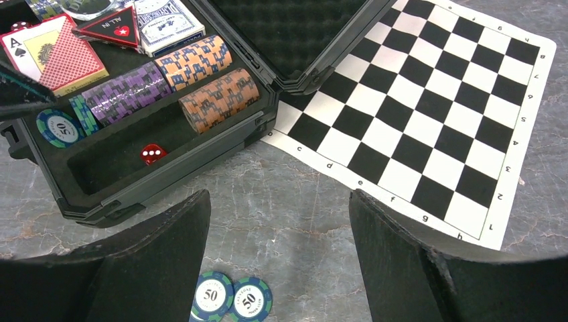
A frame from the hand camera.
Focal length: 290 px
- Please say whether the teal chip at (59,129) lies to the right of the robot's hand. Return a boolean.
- false
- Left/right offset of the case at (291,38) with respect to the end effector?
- About 0.4 inches to the right, I think.
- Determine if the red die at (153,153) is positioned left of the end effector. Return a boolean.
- true
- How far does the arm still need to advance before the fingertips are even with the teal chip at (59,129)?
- 3.8 inches in the pointing direction.
